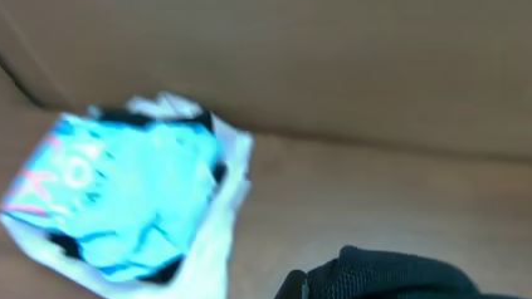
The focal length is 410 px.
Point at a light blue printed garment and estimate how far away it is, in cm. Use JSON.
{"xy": [113, 187], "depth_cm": 48.9}
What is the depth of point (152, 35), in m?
0.574
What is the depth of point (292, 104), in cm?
68.9
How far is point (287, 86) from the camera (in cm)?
64.7
